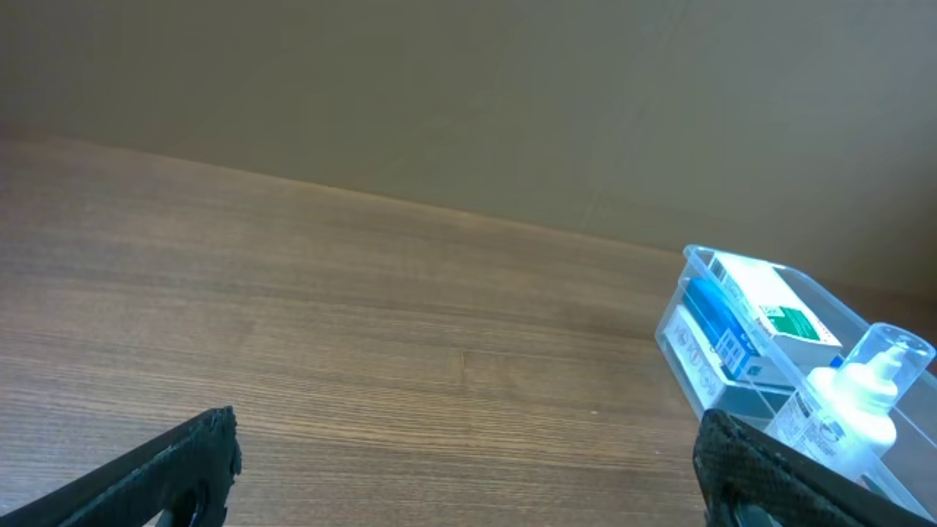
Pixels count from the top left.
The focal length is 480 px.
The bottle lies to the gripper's right.
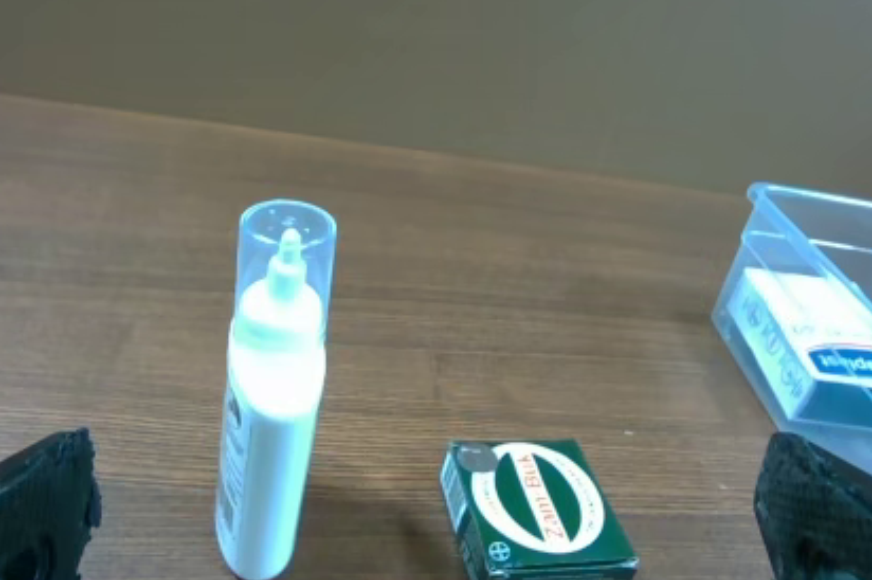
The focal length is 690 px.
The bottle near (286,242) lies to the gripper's left.
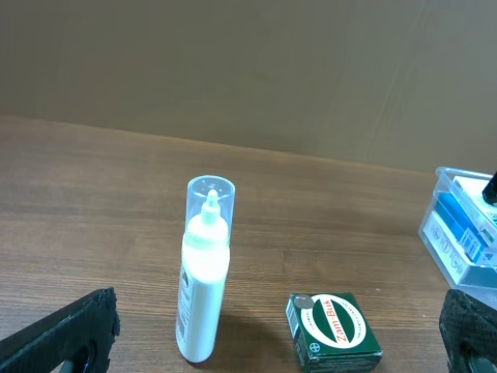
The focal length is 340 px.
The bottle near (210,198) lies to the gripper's left.
